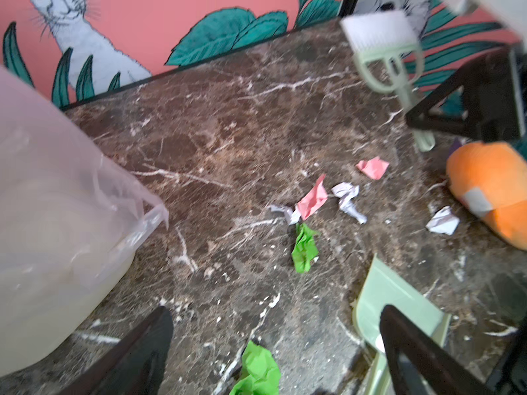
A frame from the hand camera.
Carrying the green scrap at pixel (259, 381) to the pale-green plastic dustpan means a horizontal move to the right in the frame.
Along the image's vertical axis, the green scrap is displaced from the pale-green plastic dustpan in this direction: down.
